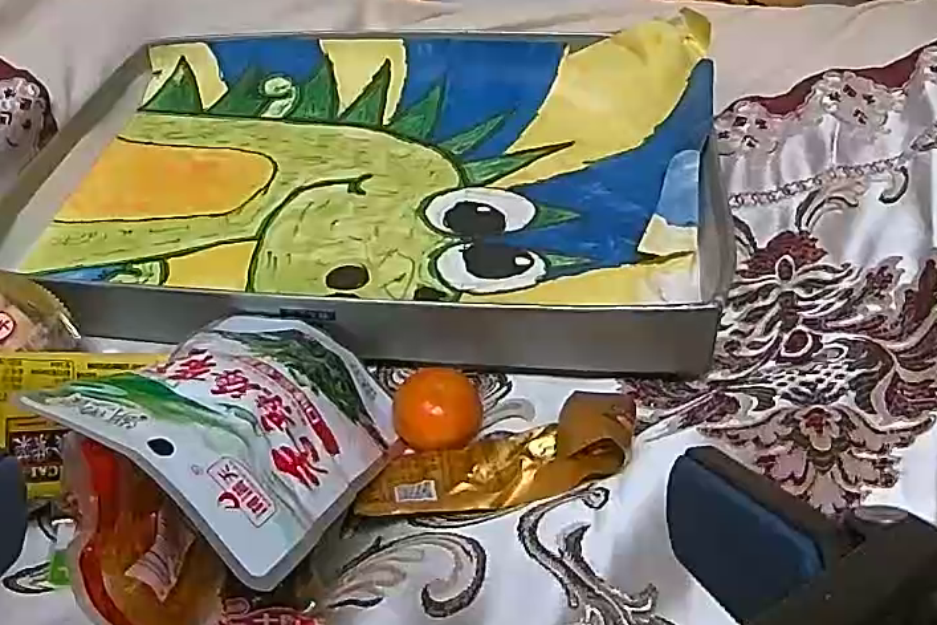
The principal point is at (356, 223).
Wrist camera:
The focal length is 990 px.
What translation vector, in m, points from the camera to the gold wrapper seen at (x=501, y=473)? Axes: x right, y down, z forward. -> (0.052, 0.086, 0.326)
